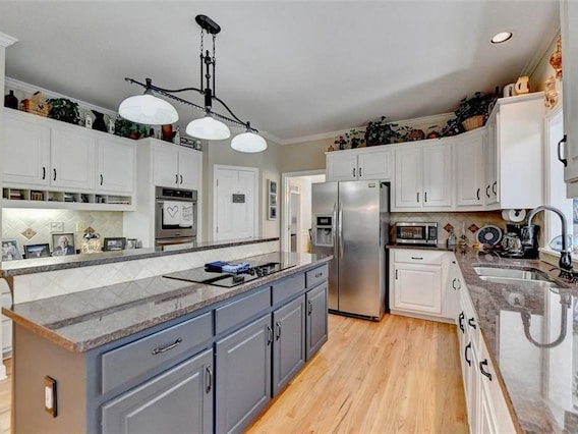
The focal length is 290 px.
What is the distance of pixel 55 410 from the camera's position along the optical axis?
3.44 ft

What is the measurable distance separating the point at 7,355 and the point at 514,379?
12.3ft

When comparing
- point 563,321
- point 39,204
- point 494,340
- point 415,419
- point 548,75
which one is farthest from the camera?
point 39,204

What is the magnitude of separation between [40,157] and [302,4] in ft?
9.35

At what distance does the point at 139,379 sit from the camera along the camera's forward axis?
1.10 m

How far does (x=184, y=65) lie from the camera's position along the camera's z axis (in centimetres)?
270

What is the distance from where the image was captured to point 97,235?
3.55m

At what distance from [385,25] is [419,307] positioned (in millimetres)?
3051

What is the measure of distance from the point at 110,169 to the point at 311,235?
2.68 meters

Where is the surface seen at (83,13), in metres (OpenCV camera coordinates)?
(-1.42, -1.41, 2.01)

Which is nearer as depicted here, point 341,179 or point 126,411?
point 126,411

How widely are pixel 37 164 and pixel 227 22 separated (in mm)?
2348

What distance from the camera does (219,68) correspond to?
2.76m

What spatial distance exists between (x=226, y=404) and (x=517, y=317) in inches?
55.0

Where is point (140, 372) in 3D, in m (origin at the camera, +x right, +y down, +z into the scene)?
(-0.56, 0.58, 1.10)

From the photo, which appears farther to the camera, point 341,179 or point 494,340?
point 341,179

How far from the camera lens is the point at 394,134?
406cm

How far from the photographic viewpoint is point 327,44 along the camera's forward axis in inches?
94.1

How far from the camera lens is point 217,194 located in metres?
4.49

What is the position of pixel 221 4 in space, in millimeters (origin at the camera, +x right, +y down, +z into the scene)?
(-446, -1401, 1928)

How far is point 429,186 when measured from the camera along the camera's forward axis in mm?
3781

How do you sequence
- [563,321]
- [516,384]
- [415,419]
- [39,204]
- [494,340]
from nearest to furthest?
[516,384], [494,340], [563,321], [415,419], [39,204]

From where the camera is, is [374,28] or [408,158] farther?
[408,158]
